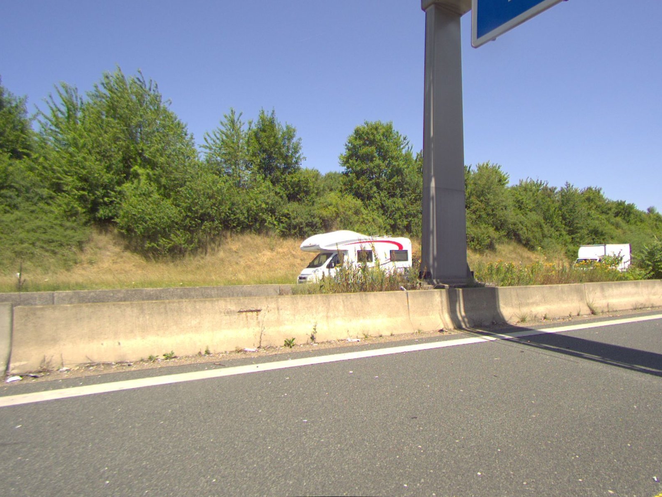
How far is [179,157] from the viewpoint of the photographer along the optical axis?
103 feet

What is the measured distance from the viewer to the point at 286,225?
3641 centimetres

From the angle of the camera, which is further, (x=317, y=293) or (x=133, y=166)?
(x=133, y=166)

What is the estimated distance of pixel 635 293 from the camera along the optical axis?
475 inches

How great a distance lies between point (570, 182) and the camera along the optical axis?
5656cm

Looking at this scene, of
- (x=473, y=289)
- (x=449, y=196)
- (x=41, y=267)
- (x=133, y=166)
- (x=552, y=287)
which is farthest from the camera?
(x=133, y=166)

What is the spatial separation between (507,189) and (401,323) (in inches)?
2141

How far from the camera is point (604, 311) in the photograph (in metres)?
10.5

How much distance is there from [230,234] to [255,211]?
378 centimetres

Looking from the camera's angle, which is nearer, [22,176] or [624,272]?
[624,272]

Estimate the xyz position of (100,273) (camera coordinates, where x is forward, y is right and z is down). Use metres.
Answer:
(22.10, -12.35, 1.31)

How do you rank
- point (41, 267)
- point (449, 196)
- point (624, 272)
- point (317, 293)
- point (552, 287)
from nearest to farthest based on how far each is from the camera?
1. point (317, 293)
2. point (449, 196)
3. point (552, 287)
4. point (624, 272)
5. point (41, 267)

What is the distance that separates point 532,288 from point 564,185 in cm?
5526

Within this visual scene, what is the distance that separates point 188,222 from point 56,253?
9882 millimetres

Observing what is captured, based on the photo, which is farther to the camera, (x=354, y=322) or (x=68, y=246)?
(x=68, y=246)

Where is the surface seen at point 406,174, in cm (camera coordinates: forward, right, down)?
(4593, 855, -806)

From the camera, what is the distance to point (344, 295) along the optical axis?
714 centimetres

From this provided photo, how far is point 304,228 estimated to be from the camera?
122ft

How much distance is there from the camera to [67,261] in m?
24.4

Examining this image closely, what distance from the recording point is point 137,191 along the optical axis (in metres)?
28.4

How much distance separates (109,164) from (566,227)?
2262 inches

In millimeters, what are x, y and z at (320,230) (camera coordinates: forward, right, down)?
(38070, -1009, -1621)

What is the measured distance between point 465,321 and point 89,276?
20.7 m
